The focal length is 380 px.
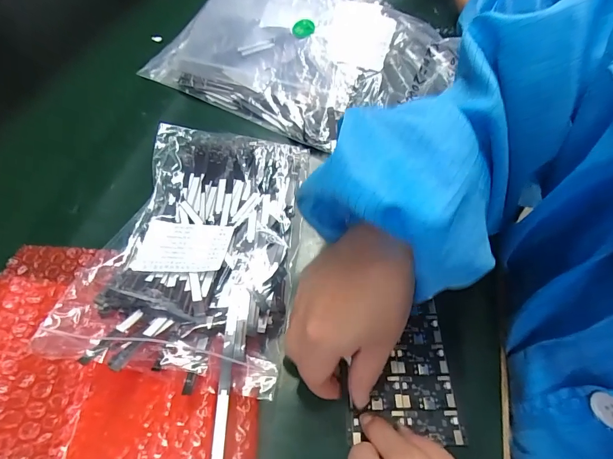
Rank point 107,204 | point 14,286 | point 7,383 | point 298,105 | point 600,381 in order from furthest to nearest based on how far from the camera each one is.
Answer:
point 298,105 > point 107,204 > point 14,286 > point 7,383 > point 600,381

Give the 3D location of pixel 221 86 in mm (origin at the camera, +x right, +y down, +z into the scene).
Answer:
(-94, -158, 416)

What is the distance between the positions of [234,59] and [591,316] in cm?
39.7

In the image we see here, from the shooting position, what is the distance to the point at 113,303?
0.27 meters

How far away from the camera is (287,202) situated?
0.34m

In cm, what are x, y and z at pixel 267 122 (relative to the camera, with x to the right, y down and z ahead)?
(-4.2, -11.5, 40.2)

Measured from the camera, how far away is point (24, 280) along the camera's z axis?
253 mm

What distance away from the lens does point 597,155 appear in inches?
7.07

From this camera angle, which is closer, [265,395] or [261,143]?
[265,395]

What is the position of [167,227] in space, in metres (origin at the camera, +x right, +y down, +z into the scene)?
(-0.116, -0.002, 0.314)

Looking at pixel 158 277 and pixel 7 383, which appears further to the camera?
pixel 158 277

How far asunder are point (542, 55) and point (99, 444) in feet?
1.09

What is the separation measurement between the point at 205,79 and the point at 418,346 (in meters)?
0.35

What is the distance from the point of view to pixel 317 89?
39.1 centimetres

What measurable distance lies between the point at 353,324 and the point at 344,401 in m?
0.08

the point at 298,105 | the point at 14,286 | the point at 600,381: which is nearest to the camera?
the point at 600,381

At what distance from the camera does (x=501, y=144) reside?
221 mm

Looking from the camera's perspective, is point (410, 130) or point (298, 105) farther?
point (298, 105)

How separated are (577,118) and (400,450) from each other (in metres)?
0.21

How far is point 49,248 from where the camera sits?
0.993 ft

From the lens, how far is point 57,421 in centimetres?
22.9

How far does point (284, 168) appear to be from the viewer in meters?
0.35

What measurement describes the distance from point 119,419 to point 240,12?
1.405 ft
